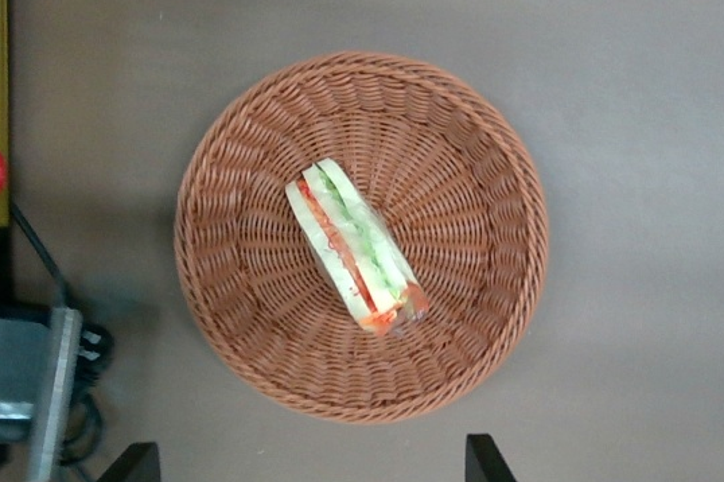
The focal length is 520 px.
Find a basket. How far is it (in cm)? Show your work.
Position in the image: (427, 150)
Opposite edges: (175, 237), (547, 237)
Size in pixels = 547 - 175 = 372 px
Physical size: about 29.2 cm
Depth = focal length * physical size / size in pixels = 520 * 29.2 / 372 = 40.8 cm
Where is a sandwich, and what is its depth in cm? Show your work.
Position in the image: (364, 261)
Opposite edges: (323, 266), (387, 229)
Size in pixels = sqrt((387 - 323)^2 + (266 - 229)^2) = 74 px
Physical size: about 5.4 cm
Depth = focal length * physical size / size in pixels = 520 * 5.4 / 74 = 37.9 cm
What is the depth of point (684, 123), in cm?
44.2
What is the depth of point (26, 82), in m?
0.44
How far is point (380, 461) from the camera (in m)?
0.50
